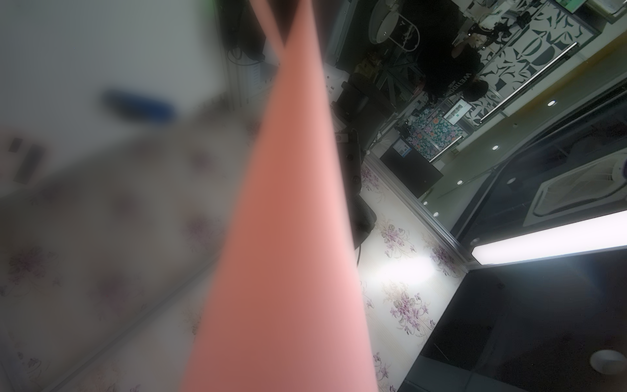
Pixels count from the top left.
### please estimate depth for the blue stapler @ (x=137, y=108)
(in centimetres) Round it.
51

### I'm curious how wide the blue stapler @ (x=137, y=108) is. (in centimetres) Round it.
7

